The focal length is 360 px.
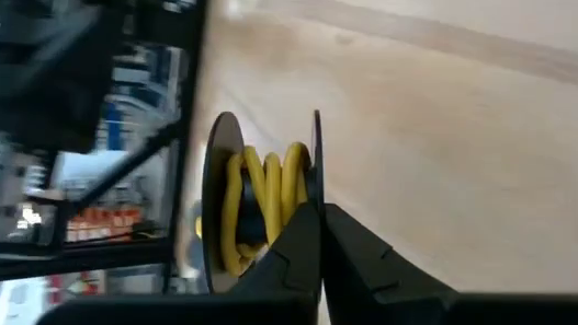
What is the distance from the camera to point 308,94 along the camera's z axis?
0.244 meters

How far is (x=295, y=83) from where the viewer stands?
10.19 inches

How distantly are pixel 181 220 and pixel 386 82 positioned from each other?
46.9 cm

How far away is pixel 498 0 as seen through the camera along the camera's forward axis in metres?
0.129

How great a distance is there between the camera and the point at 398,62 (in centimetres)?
17.2

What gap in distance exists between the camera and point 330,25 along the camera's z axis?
0.729ft

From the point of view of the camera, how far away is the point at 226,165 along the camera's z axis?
0.382 ft

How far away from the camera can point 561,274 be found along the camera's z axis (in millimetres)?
111

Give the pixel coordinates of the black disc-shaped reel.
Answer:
[217,198]

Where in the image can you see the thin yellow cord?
(272, 199)

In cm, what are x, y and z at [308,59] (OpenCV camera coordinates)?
(1.4, -7.1, 24.4)

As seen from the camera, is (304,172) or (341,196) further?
(341,196)

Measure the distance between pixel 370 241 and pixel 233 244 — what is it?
0.050 metres

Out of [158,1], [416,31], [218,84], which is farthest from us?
[158,1]

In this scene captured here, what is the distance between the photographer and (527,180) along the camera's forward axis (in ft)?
0.396

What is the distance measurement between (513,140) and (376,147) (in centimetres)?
6.9

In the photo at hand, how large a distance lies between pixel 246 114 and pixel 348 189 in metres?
0.166

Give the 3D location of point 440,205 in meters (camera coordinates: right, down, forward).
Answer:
(0.064, 0.018, 0.151)

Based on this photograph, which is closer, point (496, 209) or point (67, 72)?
point (496, 209)
